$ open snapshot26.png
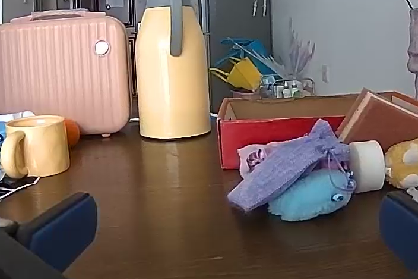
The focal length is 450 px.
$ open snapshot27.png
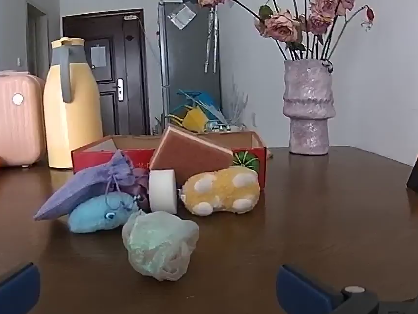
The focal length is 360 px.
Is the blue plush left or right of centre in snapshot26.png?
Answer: right
